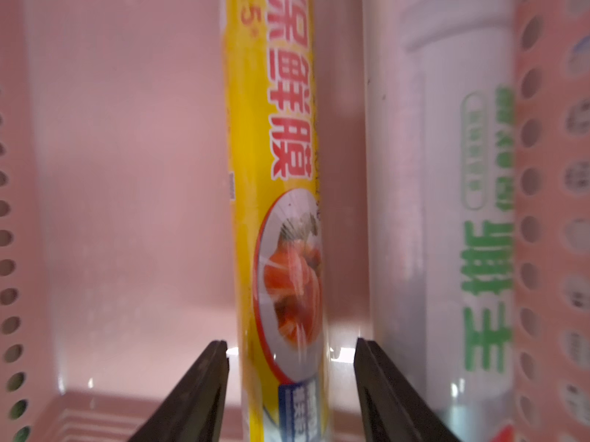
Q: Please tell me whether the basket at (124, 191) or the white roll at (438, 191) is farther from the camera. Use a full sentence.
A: Given the basket at (124, 191) and the white roll at (438, 191), the farther one from the lens is the basket.
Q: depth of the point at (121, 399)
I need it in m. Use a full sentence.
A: The distance from the camera to the point at (121, 399) is 0.153m.
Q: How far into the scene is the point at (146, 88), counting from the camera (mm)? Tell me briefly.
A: The depth of the point at (146, 88) is 135mm.
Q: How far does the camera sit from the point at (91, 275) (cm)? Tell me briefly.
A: Measured from the camera, the point at (91, 275) is 14.8cm away.
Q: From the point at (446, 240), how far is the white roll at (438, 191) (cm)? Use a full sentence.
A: From the point at (446, 240) to the white roll at (438, 191) it is 1.5cm.
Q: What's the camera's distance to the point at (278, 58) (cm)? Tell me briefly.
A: The depth of the point at (278, 58) is 8.8cm.
